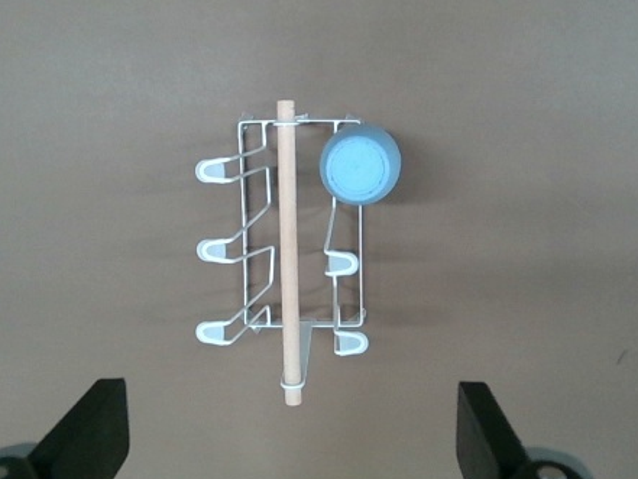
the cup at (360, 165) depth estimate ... 0.45 metres
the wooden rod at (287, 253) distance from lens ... 0.45 metres
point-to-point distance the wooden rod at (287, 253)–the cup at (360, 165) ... 0.09 metres
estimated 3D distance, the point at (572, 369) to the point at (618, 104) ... 0.30 metres
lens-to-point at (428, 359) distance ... 0.65 metres
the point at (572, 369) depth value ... 0.64 metres
